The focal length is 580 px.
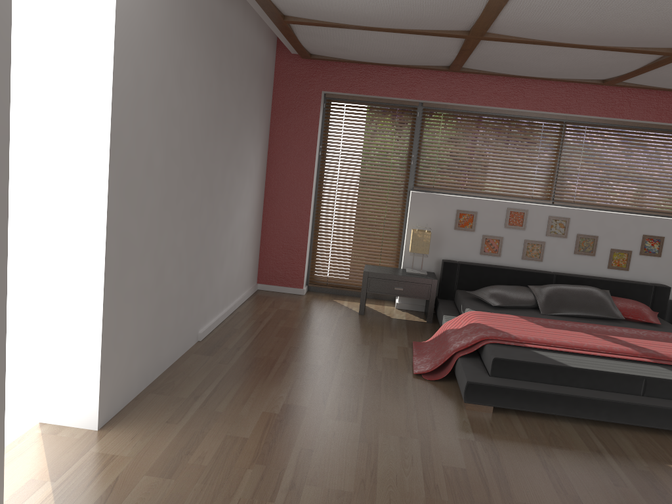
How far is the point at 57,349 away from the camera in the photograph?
2.80m

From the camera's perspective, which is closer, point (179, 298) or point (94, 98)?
point (94, 98)

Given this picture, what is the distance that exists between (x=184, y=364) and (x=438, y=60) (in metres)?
3.23

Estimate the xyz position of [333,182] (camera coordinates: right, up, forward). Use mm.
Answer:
(-31, 738, 6147)

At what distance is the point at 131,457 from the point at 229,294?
2513 millimetres

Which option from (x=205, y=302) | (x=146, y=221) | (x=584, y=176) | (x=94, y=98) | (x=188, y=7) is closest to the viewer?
(x=94, y=98)

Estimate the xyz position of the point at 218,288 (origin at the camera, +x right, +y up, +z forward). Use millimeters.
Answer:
(-951, -294, 4697)

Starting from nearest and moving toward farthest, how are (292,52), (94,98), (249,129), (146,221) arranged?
1. (94,98)
2. (146,221)
3. (249,129)
4. (292,52)

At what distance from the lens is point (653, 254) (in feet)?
18.6

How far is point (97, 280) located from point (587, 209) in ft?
15.6

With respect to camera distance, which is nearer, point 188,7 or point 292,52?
point 188,7

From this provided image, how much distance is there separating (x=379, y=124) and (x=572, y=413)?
11.8 ft

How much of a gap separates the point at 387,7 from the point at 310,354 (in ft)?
7.88

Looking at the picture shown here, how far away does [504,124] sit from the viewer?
589 cm

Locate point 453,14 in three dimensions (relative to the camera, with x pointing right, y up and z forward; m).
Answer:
(0.70, 1.43, 3.50)

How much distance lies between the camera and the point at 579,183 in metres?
5.96

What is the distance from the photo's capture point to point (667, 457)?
125 inches

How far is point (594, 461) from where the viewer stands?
9.99 feet

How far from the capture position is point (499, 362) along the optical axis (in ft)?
11.9

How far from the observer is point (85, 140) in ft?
8.66

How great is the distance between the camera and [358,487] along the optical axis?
2568mm

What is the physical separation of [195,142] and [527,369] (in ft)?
8.36

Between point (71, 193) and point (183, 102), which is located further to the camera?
point (183, 102)
